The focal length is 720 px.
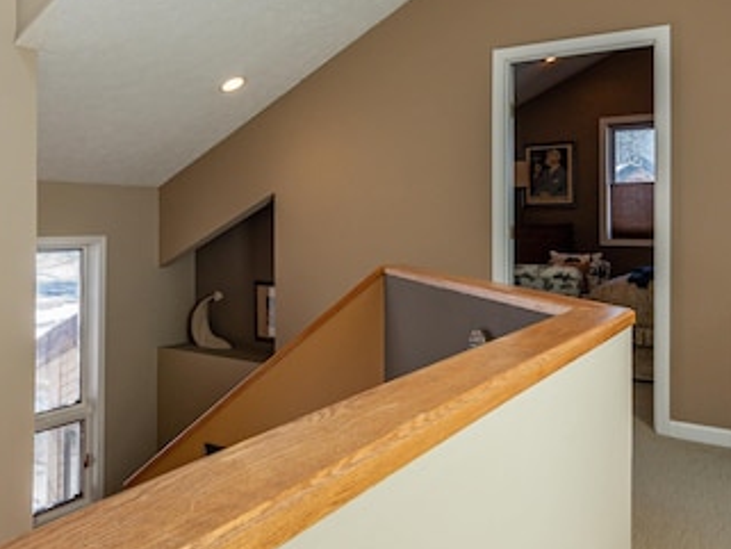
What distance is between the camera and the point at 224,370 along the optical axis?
540 centimetres

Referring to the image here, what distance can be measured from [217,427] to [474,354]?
262cm

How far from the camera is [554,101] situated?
25.0ft

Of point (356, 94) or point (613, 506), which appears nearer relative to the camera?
point (613, 506)

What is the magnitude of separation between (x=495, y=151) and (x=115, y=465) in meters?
3.64

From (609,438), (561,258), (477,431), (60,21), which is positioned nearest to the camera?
(477,431)

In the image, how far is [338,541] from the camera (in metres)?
0.76

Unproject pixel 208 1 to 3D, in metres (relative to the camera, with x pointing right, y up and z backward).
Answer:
(-0.78, 1.36, -3.45)

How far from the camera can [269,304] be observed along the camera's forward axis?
230 inches

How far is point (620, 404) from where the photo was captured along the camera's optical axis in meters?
1.97

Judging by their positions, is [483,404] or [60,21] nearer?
[483,404]

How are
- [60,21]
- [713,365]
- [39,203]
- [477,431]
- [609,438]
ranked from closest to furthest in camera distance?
1. [477,431]
2. [609,438]
3. [60,21]
4. [713,365]
5. [39,203]

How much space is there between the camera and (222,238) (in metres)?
6.01

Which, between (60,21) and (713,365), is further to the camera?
(713,365)

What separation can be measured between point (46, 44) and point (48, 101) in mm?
634

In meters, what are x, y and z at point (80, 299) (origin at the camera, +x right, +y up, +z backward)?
(-2.13, -0.19, -5.09)

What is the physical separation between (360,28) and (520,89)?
122 inches

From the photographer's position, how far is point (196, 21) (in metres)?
3.57

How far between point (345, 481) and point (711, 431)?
11.4 ft

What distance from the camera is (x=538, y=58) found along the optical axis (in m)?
4.16

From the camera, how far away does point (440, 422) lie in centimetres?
94

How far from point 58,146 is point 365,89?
1991 mm

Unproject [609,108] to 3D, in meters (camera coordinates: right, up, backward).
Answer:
(2.25, 1.59, -7.33)
